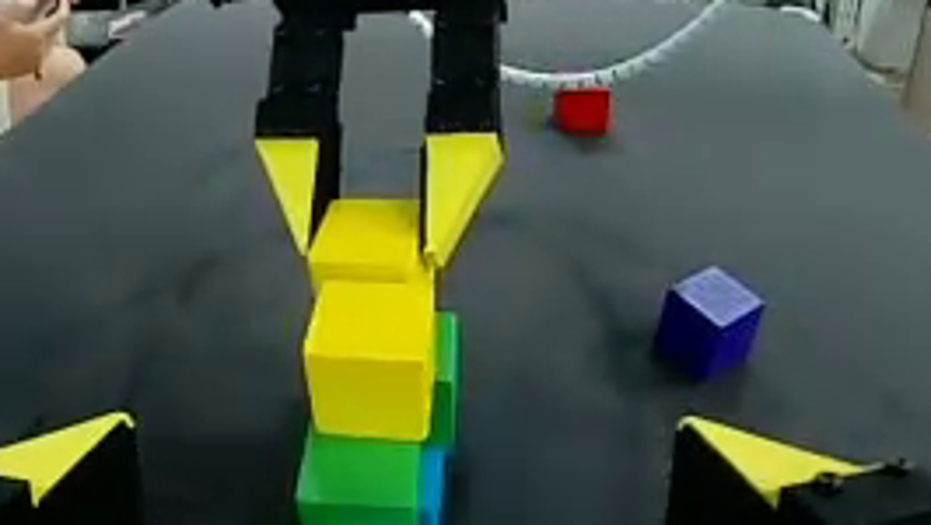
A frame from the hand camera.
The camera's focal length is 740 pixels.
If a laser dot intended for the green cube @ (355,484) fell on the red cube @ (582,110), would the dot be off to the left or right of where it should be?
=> right
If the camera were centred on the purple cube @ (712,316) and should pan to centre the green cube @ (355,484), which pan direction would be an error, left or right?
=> right
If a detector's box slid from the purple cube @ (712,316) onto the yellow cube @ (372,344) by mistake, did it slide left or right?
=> left
